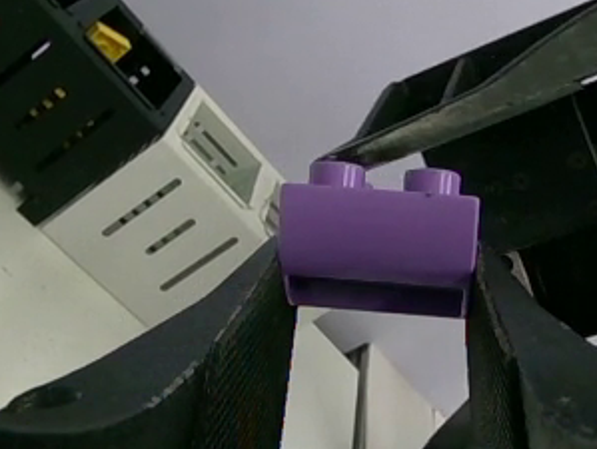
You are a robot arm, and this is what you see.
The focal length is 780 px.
How far off is the lego at 376,244 from whoever took this picture?
122 mm
How much is the distance from the lego at 376,244 to the spot at 108,78?
461 mm
So how far away from us is the spot at 58,408 in this picture?
75 mm
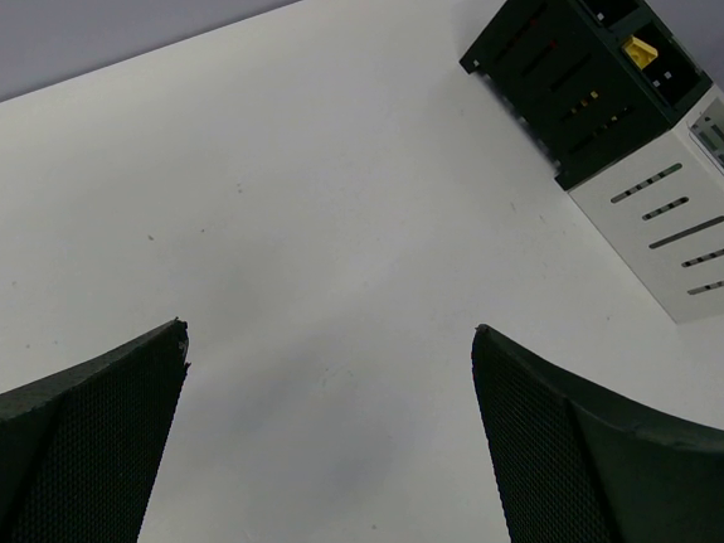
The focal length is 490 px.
How far off is the rack at 676,232 from whoever took this picture?
490 mm
How much is the distance from the spot at 343,23 to the rack at 676,232?
396 mm
So how far away from us is the spot at 59,253 in this picture?
337 mm
